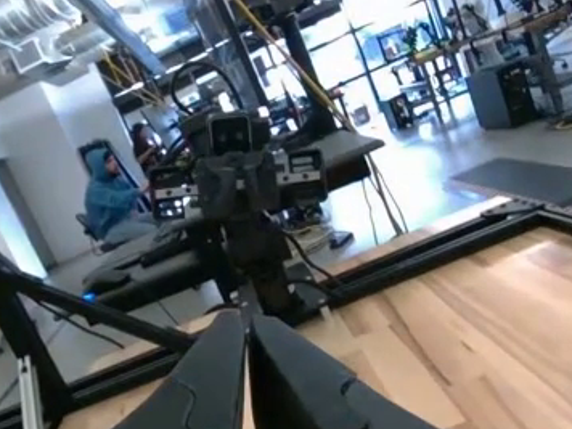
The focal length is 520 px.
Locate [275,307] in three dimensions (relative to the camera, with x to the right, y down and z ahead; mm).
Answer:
(-17, 131, 735)

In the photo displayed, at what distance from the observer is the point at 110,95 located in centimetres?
519.5

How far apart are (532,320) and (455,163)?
4.176m

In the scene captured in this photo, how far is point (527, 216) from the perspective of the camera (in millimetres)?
773

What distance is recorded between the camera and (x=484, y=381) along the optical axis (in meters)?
0.489

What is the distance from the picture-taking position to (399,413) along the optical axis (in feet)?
0.220

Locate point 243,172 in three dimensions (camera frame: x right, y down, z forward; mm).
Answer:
(-42, -39, 499)

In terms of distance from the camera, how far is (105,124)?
5207 mm

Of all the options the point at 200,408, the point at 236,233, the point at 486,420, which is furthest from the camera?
the point at 236,233

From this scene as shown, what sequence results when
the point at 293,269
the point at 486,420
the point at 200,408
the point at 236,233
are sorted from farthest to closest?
the point at 293,269, the point at 236,233, the point at 486,420, the point at 200,408

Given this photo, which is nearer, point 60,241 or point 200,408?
point 200,408

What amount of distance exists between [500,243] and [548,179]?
3.017m

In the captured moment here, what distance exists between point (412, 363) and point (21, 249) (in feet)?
17.315

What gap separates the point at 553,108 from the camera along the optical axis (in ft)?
15.373

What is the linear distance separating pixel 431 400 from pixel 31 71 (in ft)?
17.863

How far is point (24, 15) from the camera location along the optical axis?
404.5 cm

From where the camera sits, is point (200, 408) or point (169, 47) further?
point (169, 47)

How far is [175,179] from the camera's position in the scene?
548 mm

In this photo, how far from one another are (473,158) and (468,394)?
4309mm

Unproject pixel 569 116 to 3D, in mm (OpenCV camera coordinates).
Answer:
(2133, -741, 4426)

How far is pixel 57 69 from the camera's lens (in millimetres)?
5071

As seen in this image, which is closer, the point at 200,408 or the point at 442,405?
the point at 200,408
